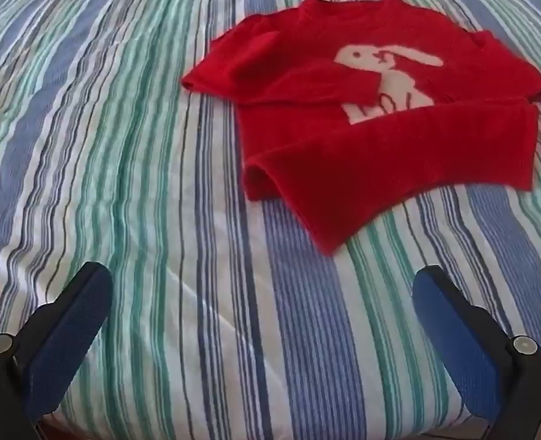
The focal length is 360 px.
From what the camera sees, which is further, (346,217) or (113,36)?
(113,36)

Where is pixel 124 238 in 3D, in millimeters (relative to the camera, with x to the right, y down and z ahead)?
(-131, 19, 307)

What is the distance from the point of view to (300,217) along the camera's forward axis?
0.989ft

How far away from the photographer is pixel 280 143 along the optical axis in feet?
1.160

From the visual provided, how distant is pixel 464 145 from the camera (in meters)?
0.335

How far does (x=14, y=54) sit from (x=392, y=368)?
718mm

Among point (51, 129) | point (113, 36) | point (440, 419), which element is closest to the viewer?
point (440, 419)

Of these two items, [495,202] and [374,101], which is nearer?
[495,202]

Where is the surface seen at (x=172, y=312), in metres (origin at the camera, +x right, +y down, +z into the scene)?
(-0.076, 0.074, 0.272)

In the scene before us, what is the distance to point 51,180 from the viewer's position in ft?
1.112

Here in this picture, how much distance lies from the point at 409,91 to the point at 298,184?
0.207m

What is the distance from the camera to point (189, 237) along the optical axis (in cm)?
30.9

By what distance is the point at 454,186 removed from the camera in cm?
32.4

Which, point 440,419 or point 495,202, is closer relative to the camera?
point 440,419

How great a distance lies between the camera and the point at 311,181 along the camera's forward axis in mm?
309

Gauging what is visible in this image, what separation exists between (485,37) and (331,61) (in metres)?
0.264

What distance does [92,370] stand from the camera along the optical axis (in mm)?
244

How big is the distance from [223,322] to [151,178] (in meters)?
0.159

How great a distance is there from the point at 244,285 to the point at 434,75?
0.347 m

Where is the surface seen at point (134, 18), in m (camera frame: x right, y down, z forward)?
(-0.227, -0.328, 0.502)

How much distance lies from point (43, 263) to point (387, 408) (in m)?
0.314

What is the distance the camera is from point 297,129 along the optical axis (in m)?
0.362

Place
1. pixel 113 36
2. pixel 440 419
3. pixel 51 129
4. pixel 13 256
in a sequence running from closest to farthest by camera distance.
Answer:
pixel 440 419 → pixel 13 256 → pixel 51 129 → pixel 113 36
